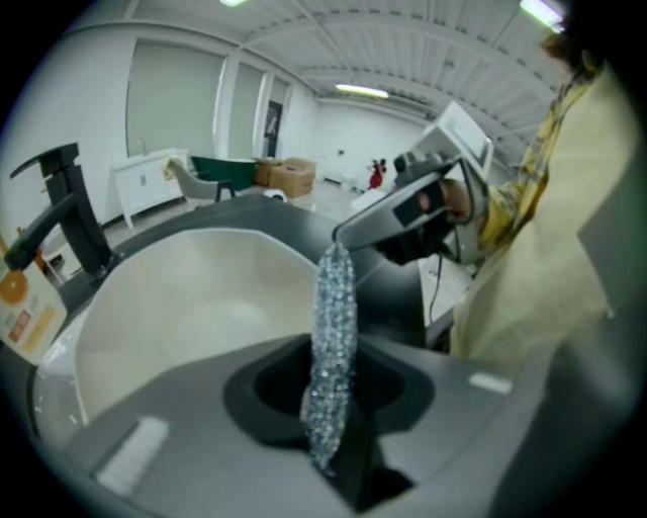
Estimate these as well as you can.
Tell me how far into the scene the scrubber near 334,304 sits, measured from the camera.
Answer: Depth: 0.088 metres.
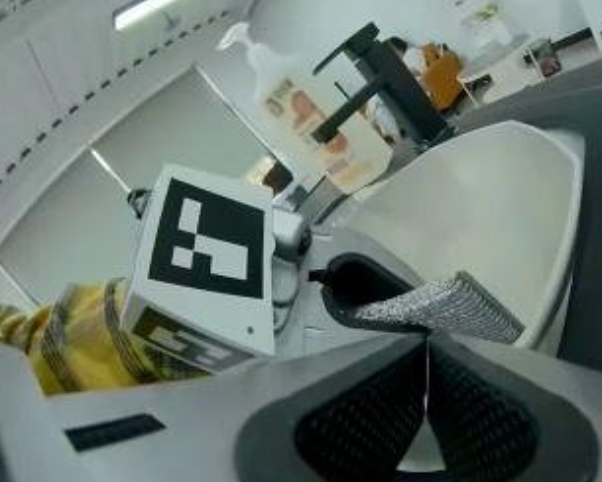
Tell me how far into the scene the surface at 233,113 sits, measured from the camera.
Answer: Depth: 4.136 metres.
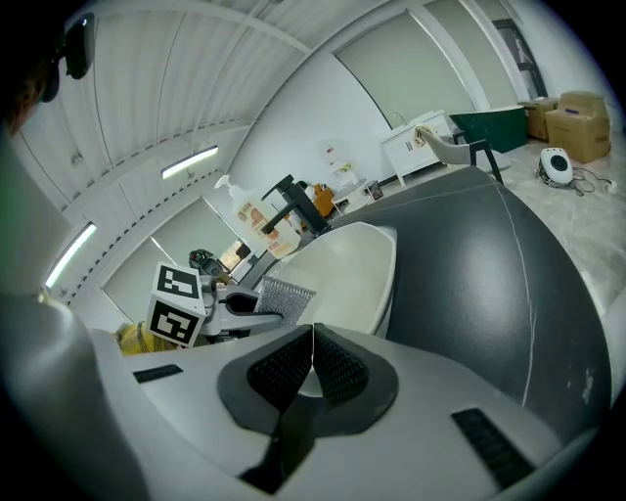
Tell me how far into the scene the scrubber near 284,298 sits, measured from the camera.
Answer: Depth: 0.229 metres.
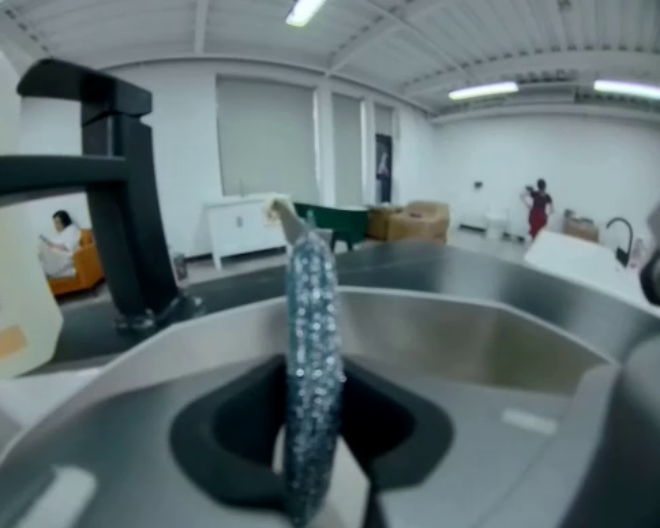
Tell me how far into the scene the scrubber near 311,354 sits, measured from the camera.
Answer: Depth: 0.078 metres.
